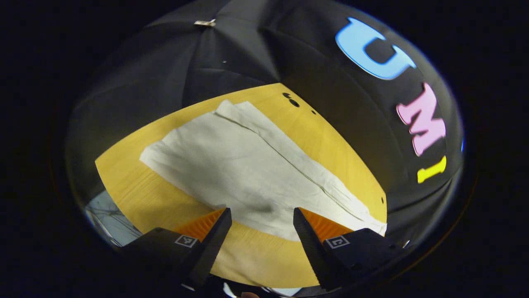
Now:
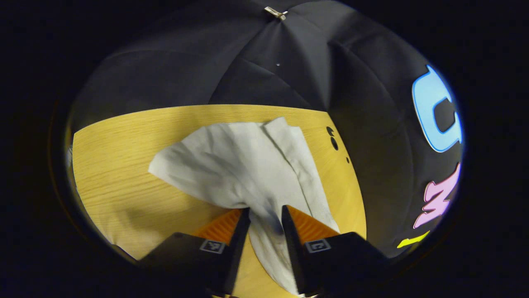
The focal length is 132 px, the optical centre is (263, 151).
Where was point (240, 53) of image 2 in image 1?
[191, 63]
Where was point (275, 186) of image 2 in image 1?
[252, 135]
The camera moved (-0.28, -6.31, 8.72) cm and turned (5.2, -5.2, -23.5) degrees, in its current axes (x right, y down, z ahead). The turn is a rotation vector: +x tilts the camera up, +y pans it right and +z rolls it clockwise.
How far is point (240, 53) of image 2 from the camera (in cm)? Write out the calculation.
Same point in image 1: (191, 63)
Lens distortion: too large to triangulate
Estimated depth ≈ 34.2 cm
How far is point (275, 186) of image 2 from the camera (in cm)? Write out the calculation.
Same point in image 1: (252, 135)
Lens distortion: too large to triangulate
Estimated depth ≈ 16.0 cm
